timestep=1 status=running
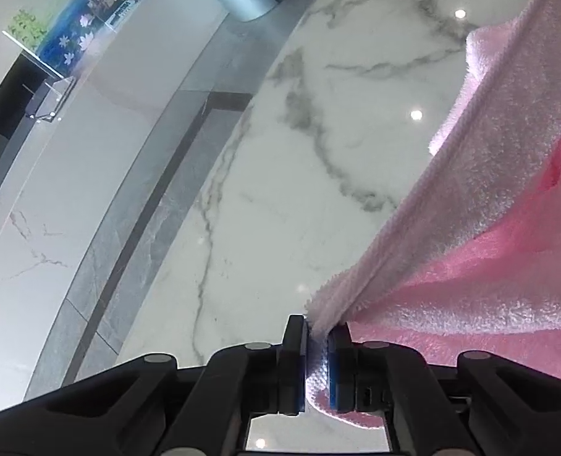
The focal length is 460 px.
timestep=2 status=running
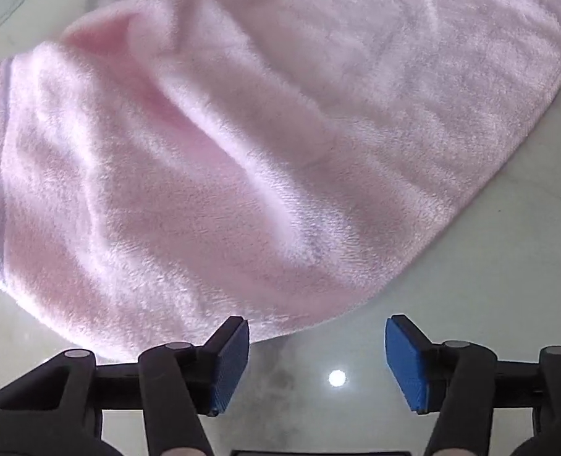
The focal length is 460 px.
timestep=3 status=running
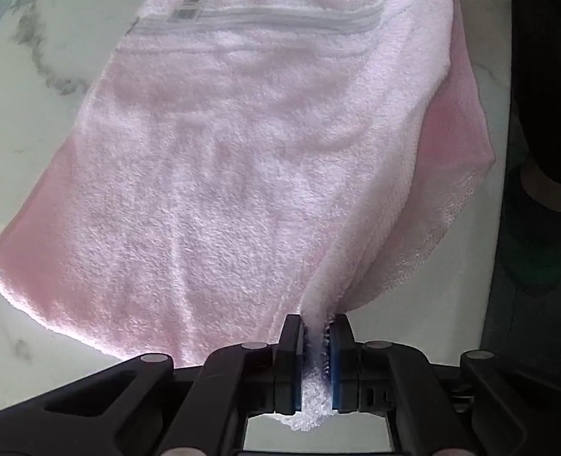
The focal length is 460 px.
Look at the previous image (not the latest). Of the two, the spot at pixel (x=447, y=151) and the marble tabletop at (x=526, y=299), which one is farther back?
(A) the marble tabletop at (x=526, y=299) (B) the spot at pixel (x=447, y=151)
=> B
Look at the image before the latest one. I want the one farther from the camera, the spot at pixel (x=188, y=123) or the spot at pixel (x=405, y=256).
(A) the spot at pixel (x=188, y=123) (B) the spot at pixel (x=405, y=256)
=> A
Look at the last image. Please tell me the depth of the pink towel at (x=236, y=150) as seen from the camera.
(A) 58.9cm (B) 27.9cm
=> B
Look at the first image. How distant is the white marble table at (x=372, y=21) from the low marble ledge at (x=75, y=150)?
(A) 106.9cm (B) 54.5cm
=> A
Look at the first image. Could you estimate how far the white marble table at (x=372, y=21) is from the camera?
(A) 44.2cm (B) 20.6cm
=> A
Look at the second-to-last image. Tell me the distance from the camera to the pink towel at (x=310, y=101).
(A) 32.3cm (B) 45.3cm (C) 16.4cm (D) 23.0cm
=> D
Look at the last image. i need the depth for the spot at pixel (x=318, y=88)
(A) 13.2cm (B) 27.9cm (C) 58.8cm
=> B
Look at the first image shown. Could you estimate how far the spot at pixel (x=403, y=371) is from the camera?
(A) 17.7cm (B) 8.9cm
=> B
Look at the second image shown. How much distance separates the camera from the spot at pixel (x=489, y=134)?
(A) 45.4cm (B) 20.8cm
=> B
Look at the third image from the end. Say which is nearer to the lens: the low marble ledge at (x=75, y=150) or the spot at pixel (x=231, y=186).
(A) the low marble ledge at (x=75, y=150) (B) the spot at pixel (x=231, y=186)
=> B
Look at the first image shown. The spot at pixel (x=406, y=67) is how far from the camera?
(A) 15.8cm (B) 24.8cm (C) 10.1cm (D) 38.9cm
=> D
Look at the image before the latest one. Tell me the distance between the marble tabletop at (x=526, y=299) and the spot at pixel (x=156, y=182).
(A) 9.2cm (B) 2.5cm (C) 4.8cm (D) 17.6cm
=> D
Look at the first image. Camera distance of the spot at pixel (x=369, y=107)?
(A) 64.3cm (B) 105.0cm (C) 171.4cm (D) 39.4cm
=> D
